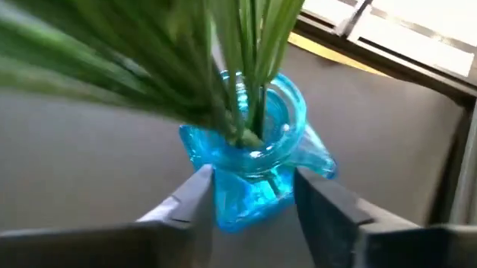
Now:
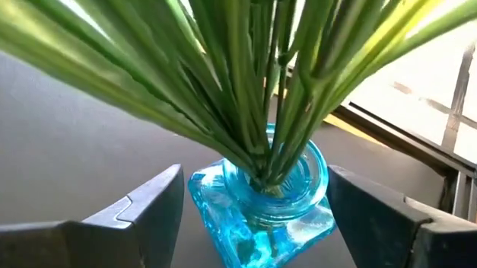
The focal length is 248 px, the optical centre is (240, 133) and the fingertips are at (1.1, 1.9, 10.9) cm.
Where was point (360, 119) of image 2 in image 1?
[372, 55]
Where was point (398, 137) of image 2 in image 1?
[414, 70]
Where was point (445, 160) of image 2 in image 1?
[469, 90]
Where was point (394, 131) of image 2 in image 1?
[410, 64]
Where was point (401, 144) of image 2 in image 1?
[417, 76]
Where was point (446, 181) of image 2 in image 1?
[465, 111]
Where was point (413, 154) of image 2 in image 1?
[430, 85]
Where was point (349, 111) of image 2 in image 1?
[358, 47]
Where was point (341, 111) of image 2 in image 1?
[347, 47]
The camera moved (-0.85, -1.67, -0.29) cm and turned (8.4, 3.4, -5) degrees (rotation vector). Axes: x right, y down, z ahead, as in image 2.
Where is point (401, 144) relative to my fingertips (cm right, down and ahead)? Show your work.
Same point in image 1: (417, 76)
Lens distortion: small
Corrected for the turn = (417, 76) rotated by (-8.4, -3.4, 5) degrees = (395, 129)
Shift in y = 129 − 144 = -15 px
Pixels from centre = 129 − 133 = -4 px
Depth = (focal length × move down − pixels from centre × move ahead) ÷ shift = (248 × (-1.67) − (-4) × (-0.29)) ÷ (-15) = (-414.16 − 1.16) ÷ (-15) = -415.32 ÷ (-15) = 27.7 cm
Right of the camera = (x − centre x) × depth ÷ focal length = (401 − 240) × 27.7 ÷ 248 = 18.0 cm
Down from the camera = (y − centre y) × depth ÷ focal length = (144 − 133) × 27.7 ÷ 248 = 1.2 cm
Offset = (right, down, depth) − fingertips = (18.0, 1.2, 27.7) − (1.1, 1.9, 10.9) = (16.9, -0.7, 16.8) cm
Between the fingers? no
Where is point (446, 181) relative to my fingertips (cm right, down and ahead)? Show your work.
Same point in image 1: (465, 111)
Lens distortion: small
Corrected for the turn = (465, 111) rotated by (-8.4, -3.4, 5) degrees = (440, 166)
Shift in y = 166 − 181 = -15 px
Pixels from centre = 166 − 133 = 33 px
Depth = (focal length × move down − pixels from centre × move ahead) ÷ shift = (248 × (-1.67) − 33 × (-0.29)) ÷ (-15) = (-414.16 − (-9.57)) ÷ (-15) = -404.59 ÷ (-15) = 27.0 cm
Right of the camera ≈ 22.7 cm
Down from the camera ≈ 5.2 cm
Offset = (right, down, depth) − fingertips = (22.7, 5.2, 27.0) − (1.1, 1.9, 10.9) = (21.6, 3.3, 16.1) cm
Between the fingers? no
